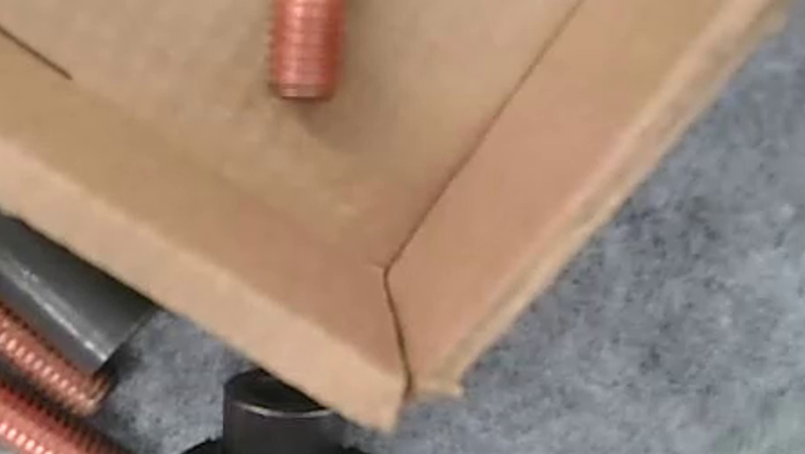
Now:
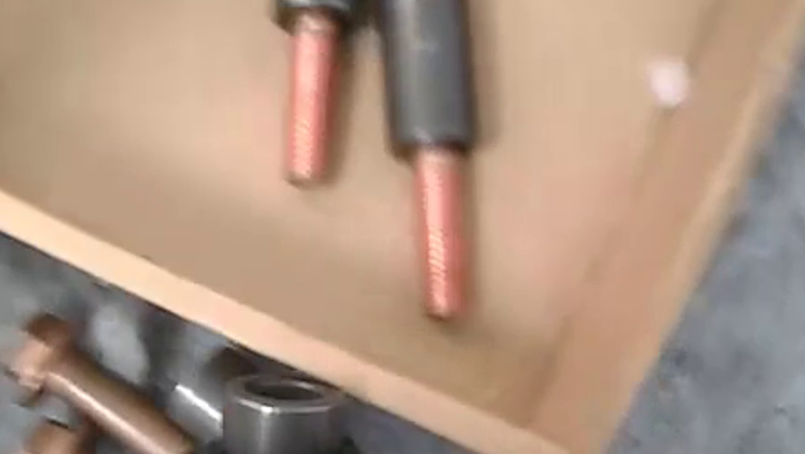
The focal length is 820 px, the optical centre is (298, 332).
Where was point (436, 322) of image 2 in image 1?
[285, 99]
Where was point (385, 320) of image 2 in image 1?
[218, 82]
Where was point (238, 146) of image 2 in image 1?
out of view
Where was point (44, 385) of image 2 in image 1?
out of view
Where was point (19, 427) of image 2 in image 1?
out of view
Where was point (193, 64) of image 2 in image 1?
out of view
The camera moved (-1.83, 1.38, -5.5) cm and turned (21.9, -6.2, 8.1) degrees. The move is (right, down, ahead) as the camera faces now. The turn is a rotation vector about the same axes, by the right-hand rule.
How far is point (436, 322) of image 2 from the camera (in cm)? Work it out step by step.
Match in image 1: (285, 99)
Lens distortion: small
Corrected for the turn = (285, 99) rotated by (-21.9, 6.2, -8.1) degrees = (364, 416)
Shift in y = 416 - 322 = 94 px
Pixels from centre = 416 - 332 = 84 px
Depth = (focal length * move down - pixels from centre * move ahead) / shift = (820 * 1.38 - 84 * (-5.5)) / 94 = (1131.6 - (-462)) / 94 = 1593.6 / 94 = 17.0 cm
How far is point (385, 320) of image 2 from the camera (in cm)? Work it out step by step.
Match in image 1: (218, 82)
Lens distortion: small
Corrected for the turn = (218, 82) rotated by (-21.9, 6.2, -8.1) degrees = (298, 410)
Shift in y = 410 - 320 = 90 px
Pixels from centre = 410 - 332 = 78 px
Depth = (focal length * move down - pixels from centre * move ahead) / shift = (820 * 1.38 - 78 * (-5.5)) / 90 = (1131.6 - (-429)) / 90 = 1560.6 / 90 = 17.3 cm
